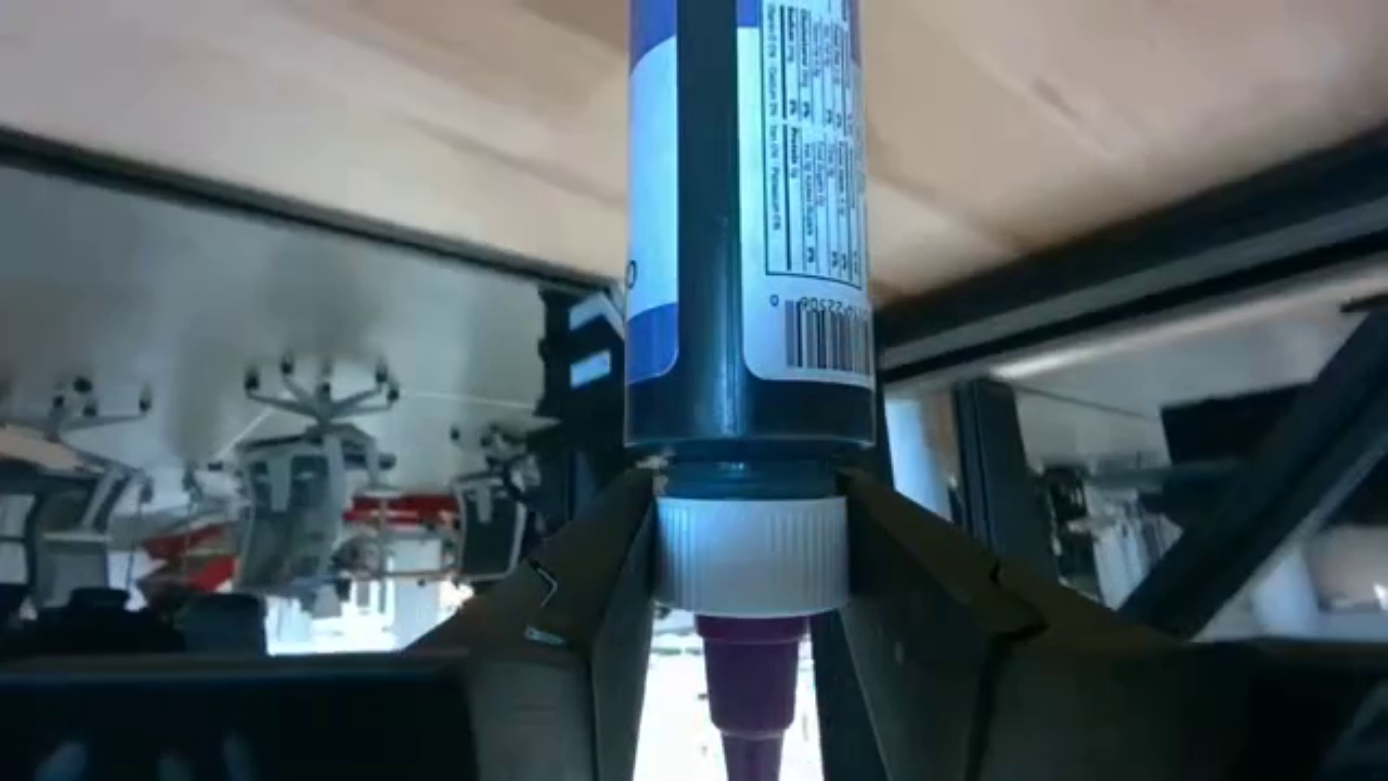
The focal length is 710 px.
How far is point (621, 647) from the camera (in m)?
0.076
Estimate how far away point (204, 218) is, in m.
0.194
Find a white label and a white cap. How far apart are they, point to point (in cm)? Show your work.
White label: at (807, 306), depth: about 8.5 cm
White cap: at (753, 554), depth: about 8.3 cm
Offset across the image: about 3.0 cm
Depth offset = 8.5 - 8.3 = 0.2 cm
Straight-line distance = sqrt(offset across the image^2 + depth offset^2) = sqrt(3.0^2 + 0.2^2) = 3.0 cm
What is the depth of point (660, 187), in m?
0.089
